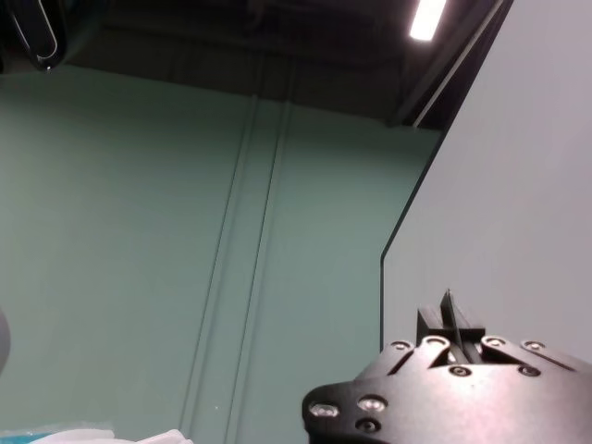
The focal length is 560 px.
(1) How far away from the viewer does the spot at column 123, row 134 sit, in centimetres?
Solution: ~205.5 centimetres
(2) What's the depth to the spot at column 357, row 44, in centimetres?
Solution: ~240.8 centimetres
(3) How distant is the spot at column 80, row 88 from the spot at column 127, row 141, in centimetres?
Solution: ~33.0 centimetres
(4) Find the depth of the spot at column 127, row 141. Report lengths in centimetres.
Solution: ~204.0 centimetres
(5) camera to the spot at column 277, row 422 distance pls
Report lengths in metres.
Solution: ~1.549 metres
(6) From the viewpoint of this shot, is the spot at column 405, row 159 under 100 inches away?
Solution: yes
